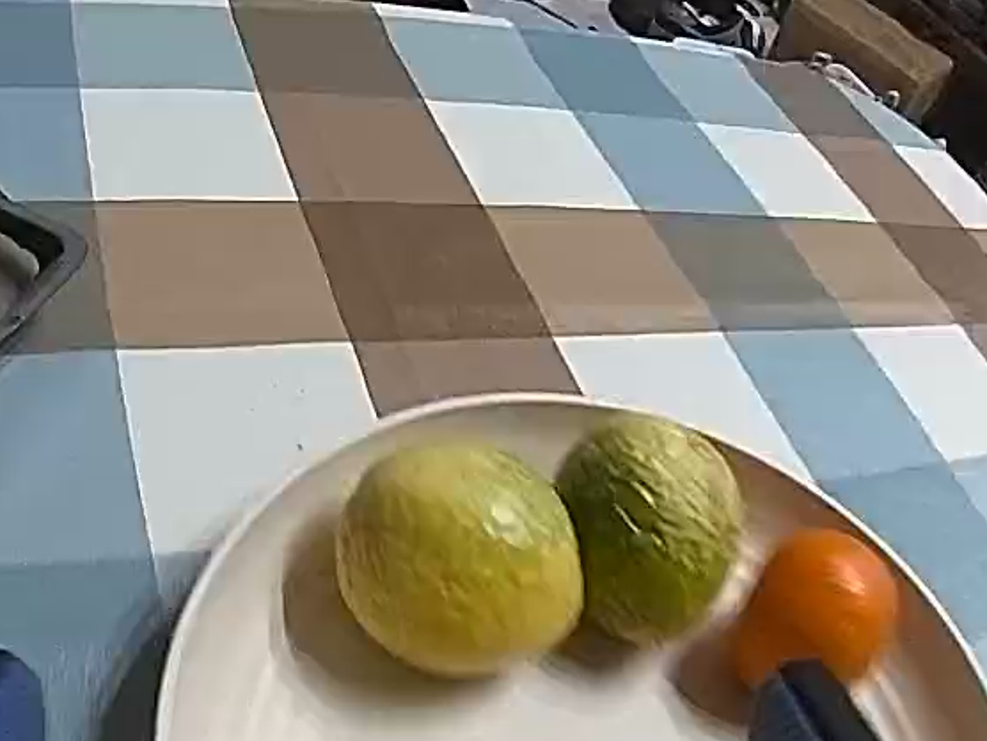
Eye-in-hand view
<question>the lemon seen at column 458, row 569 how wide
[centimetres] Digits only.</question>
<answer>4.8</answer>
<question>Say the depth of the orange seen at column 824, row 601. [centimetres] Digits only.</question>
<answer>23.0</answer>
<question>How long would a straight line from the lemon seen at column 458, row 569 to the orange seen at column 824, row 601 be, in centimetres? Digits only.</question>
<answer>8.9</answer>
